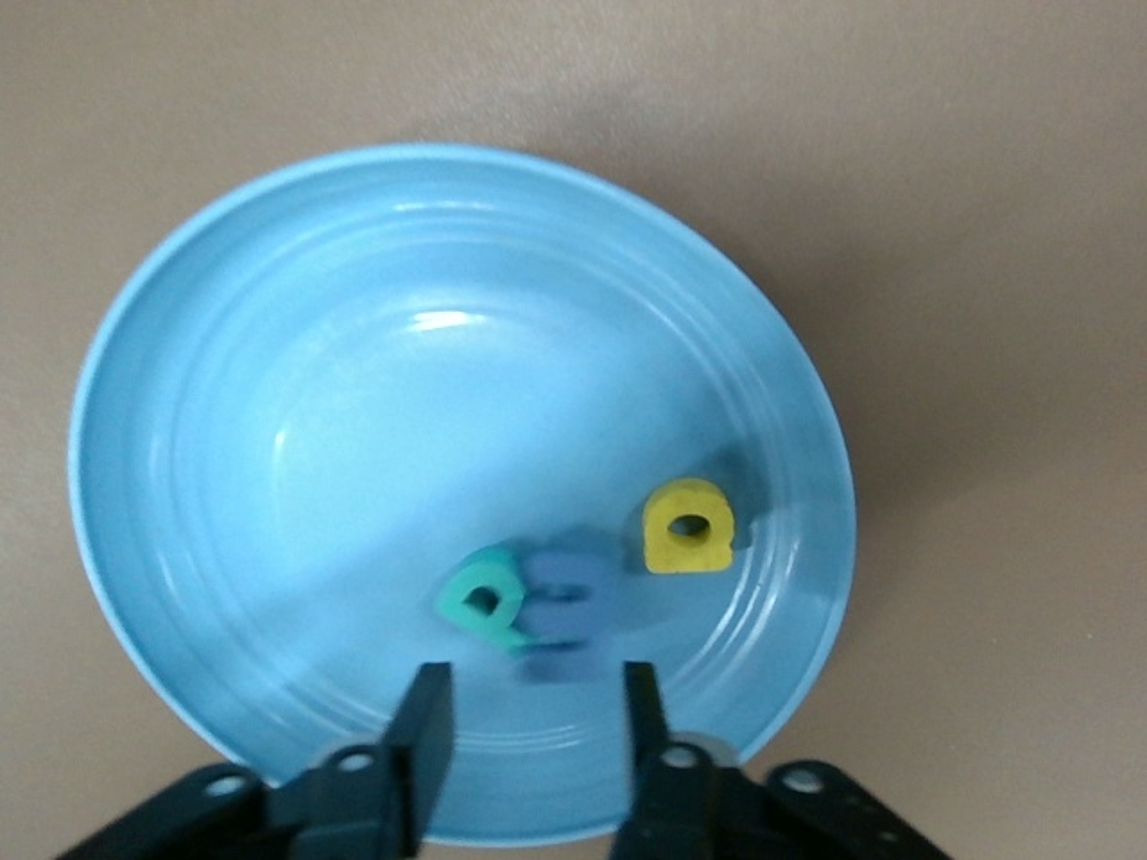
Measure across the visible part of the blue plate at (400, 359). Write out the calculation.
Real span ~ 19.0 cm
Edge pixels: (88, 354), (837, 624)
Apparent span = sqrt((837 - 88)**2 + (624 - 354)**2) = 796 px
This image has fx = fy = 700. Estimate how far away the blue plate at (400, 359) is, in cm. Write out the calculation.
Distance = focal length * real span / apparent span = 700 * 19.0 / 796 = 16.7 cm
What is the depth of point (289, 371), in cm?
18.0
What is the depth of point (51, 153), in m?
0.169
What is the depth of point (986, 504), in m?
0.187
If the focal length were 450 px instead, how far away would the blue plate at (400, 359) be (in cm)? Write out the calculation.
Distance = focal length * real span / apparent span = 450 * 19.0 / 796 = 10.7 cm
